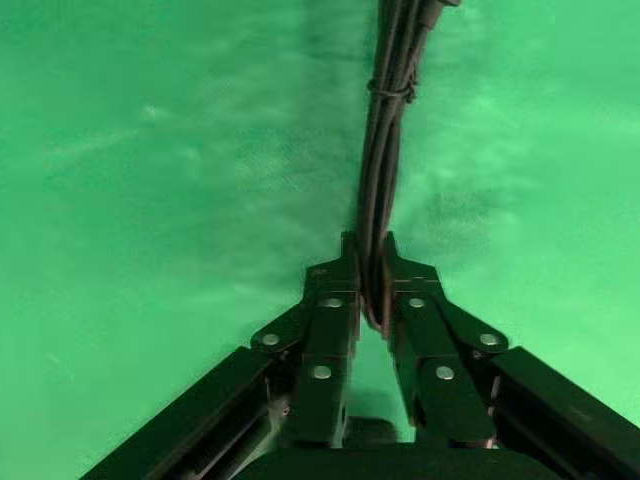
The camera is separated from point [75, 312] by 151 millimetres.
The camera is separated from point [447, 147] by 159 millimetres.
The camera is separated from point [504, 137] by 162 millimetres.
The camera is separated from point [87, 356] by 155 millimetres.
The camera is separated from point [236, 329] by 162 millimetres.
The camera is separated from point [370, 459] by 64 millimetres.
Point [252, 263] is at a depth of 157 millimetres.
The distance of point [504, 137] from point [87, 356] is about 171 millimetres.
